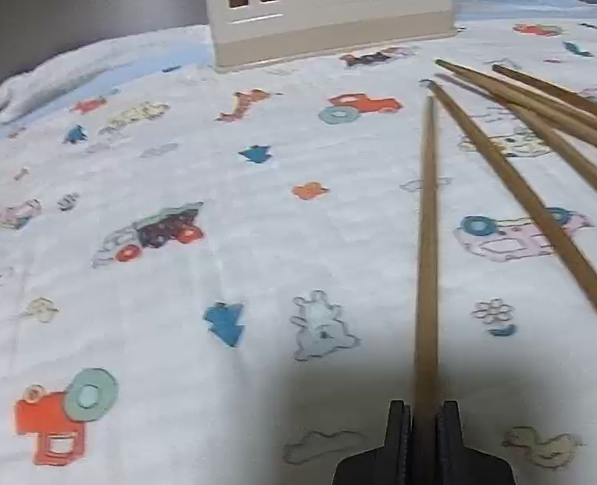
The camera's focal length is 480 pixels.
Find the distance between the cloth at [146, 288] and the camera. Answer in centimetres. ~18.3 cm.
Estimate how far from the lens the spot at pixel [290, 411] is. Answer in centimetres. ~13.3 cm.
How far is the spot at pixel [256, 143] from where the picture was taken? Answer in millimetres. ~251 mm.
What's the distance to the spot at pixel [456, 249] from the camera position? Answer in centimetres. ~17.0 cm.
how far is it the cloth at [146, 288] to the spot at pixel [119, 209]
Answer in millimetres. ~63 mm.
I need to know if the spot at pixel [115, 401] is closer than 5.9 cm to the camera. No.
